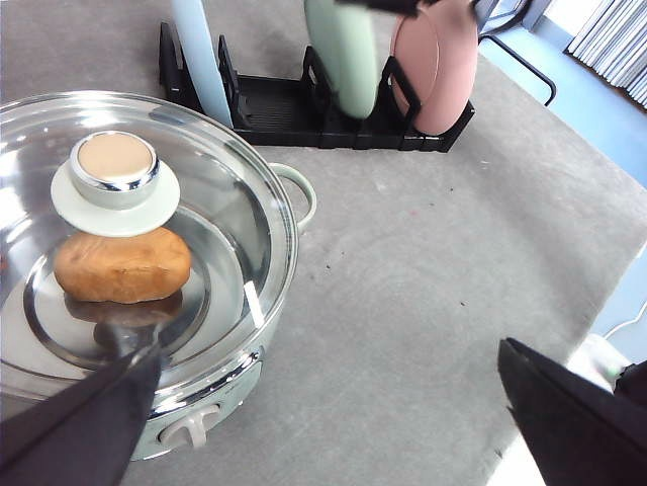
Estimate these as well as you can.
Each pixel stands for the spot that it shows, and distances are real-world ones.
The direct distance between the spot at column 418, row 444 and the spot at column 473, row 302 works out to 0.189 m.
The scene depth at the spot at column 473, row 302 is 0.544 m.
From the lens, the spot at column 321, row 81 is about 0.576 m away.
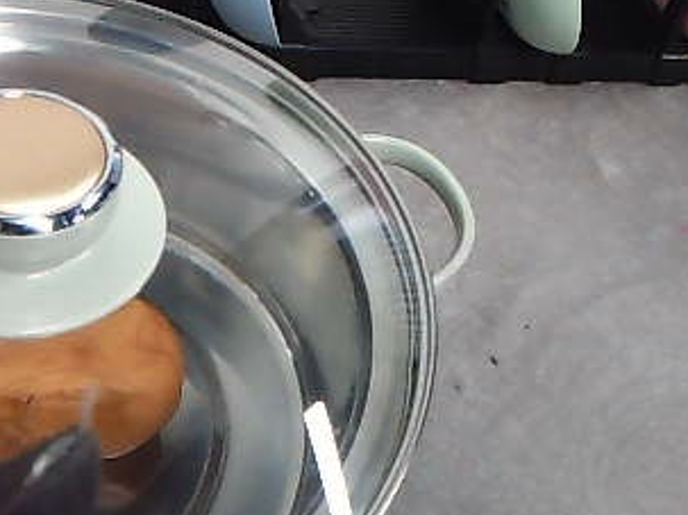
The direct distance between the spot at column 210, row 336 and the spot at column 448, row 137 works out to 0.209 m.
The scene depth at the spot at column 448, row 137 is 0.574 m.
From the lens, the spot at column 210, row 336 is about 0.428 m away.
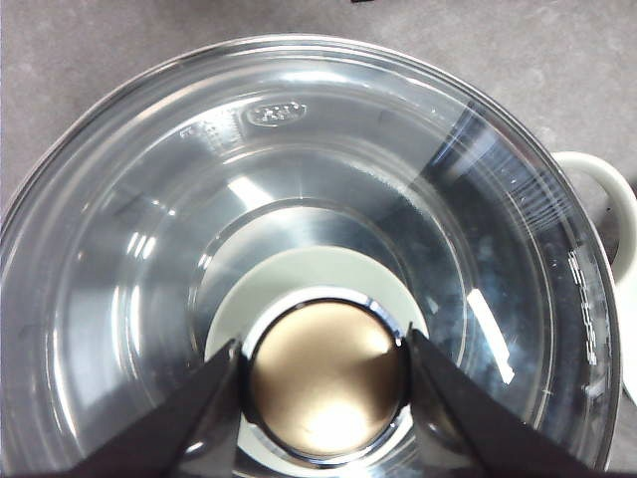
The direct distance between the spot at column 294, row 398 and the spot at column 460, row 63 works out to 0.289 m.
The scene depth at the spot at column 58, row 359 is 0.179 m.
From the lens, the spot at column 60, row 92 is about 0.305 m away.
